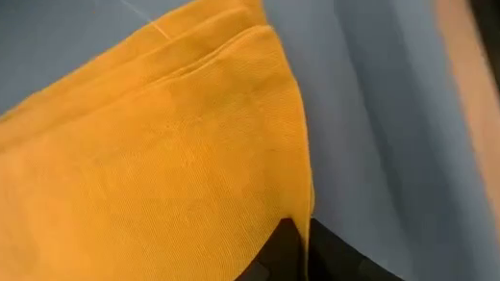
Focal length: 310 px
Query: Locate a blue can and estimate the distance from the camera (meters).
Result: I can't answer that: there isn't a blue can in the photo.
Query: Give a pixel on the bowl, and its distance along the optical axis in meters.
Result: There isn't a bowl in this view.
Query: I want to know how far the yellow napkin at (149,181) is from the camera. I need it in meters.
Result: 0.114 metres
